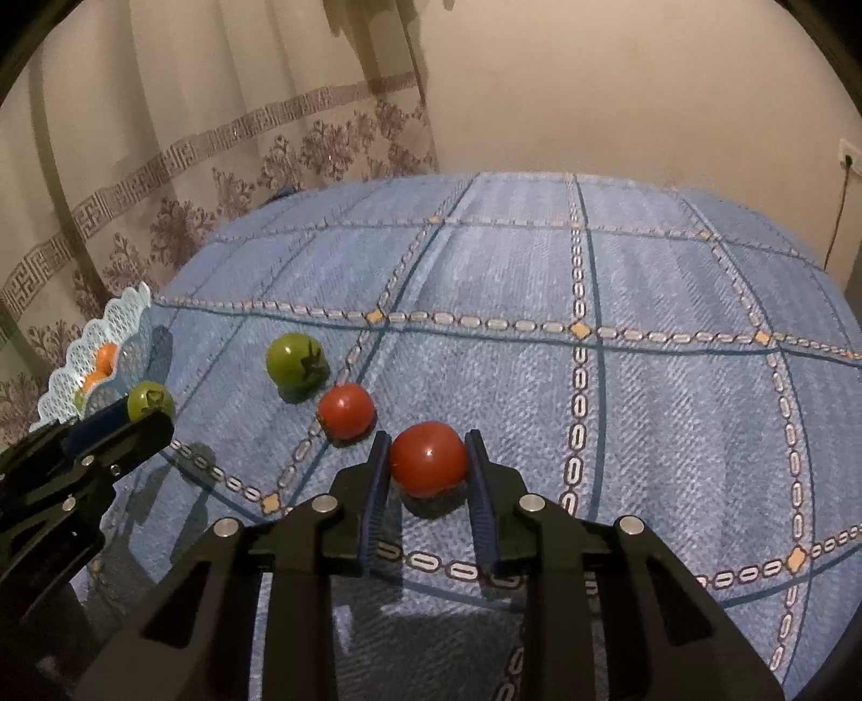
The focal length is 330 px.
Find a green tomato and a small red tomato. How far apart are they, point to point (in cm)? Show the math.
Green tomato: pixel (297, 366), depth: about 16.9 cm
Small red tomato: pixel (429, 456), depth: about 10.6 cm
Gap in the image plane: about 7.6 cm
Depth gap = 16.9 - 10.6 = 6.3 cm
Total distance = sqrt(gap in the image plane^2 + depth gap^2) = sqrt(7.6^2 + 6.3^2) = 9.9 cm
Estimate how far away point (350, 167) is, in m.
0.630
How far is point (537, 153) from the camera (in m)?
0.820
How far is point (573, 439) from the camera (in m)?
0.133
